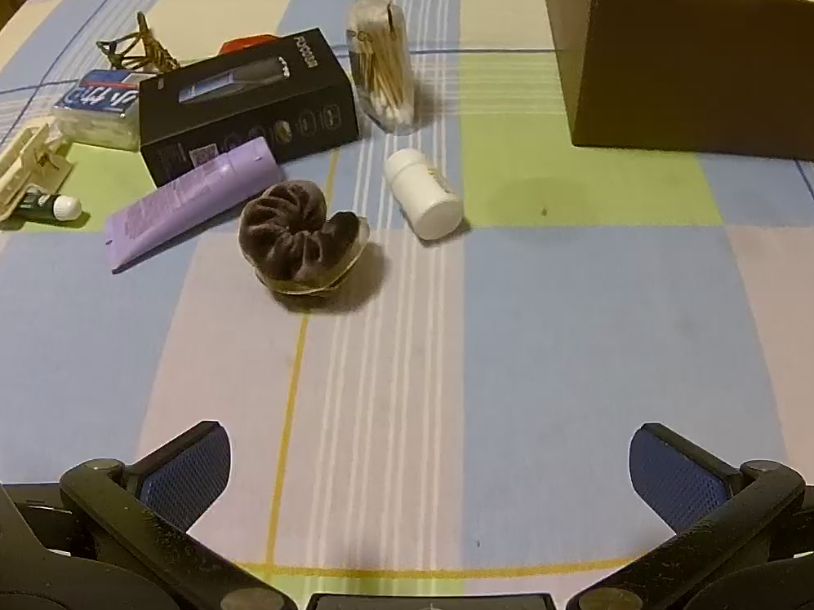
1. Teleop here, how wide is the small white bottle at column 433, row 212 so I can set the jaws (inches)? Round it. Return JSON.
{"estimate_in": 1}
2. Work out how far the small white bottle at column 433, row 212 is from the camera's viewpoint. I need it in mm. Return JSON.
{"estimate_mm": 302}
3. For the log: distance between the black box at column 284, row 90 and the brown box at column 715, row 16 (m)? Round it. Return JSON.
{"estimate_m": 0.24}
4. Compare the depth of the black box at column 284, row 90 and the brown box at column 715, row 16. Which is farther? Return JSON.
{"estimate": "black box"}
